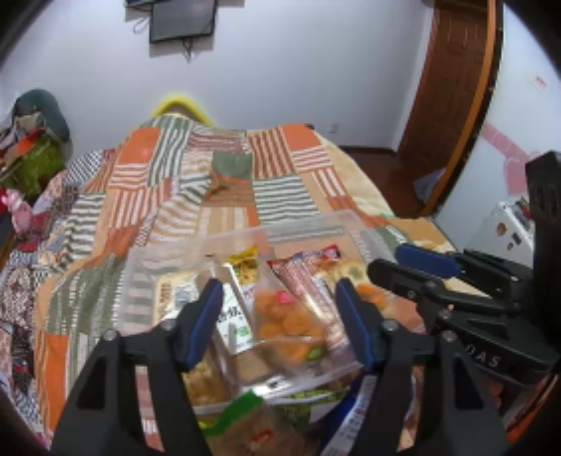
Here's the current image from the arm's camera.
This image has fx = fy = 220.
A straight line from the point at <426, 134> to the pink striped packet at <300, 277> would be 214 centimeters long.
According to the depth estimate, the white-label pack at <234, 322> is 16 centimeters from the camera.
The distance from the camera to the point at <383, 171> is 179 centimeters.
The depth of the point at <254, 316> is 16 centimeters.
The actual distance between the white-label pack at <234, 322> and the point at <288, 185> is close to 40 centimeters.
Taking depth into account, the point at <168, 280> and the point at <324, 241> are 21 centimeters apart.
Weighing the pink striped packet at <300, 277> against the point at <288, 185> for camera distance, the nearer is the pink striped packet at <300, 277>.
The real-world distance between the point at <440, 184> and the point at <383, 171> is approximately 80 centimeters.
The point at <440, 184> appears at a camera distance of 104 centimeters.
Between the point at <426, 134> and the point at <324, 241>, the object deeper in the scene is the point at <426, 134>.
